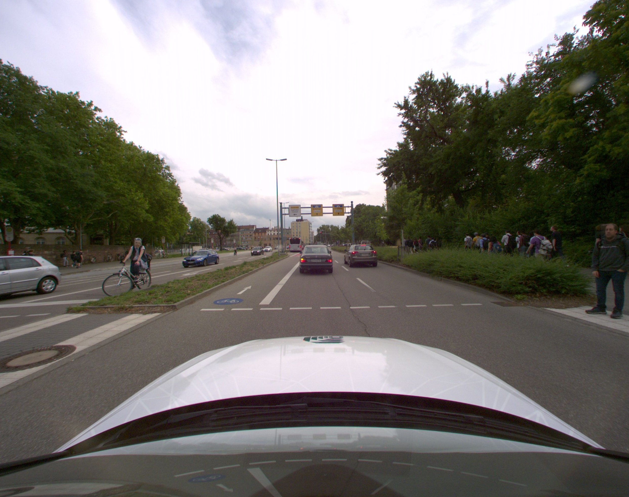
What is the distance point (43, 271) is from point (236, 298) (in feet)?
26.4

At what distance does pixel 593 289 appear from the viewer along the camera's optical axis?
18.6 feet

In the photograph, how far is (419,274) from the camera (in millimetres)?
11267

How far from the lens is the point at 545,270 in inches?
238

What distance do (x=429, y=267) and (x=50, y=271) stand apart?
583 inches

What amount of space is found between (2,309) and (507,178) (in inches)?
851

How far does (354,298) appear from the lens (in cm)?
671

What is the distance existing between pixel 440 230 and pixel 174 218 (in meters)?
41.9

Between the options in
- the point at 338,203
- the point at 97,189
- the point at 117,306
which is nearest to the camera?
the point at 117,306

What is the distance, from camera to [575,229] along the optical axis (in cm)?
1142

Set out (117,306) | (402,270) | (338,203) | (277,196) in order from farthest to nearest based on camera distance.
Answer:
(338,203) > (277,196) > (402,270) > (117,306)

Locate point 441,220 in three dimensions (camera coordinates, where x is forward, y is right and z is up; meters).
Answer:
(21.95, 11.63, 2.48)

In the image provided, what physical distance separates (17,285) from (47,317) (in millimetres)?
5122

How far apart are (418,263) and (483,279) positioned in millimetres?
4195

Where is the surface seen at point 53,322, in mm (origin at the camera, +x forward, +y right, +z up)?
(4944, -5099, -1424)

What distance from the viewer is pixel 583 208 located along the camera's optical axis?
1157cm

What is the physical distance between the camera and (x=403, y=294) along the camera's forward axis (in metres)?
7.04

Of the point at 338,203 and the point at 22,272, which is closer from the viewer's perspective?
the point at 22,272

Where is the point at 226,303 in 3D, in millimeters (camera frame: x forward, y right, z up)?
(6357, -2245, -1378)

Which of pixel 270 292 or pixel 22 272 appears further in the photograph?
pixel 22 272

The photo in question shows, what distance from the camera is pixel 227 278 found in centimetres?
995

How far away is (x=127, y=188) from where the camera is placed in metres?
27.1
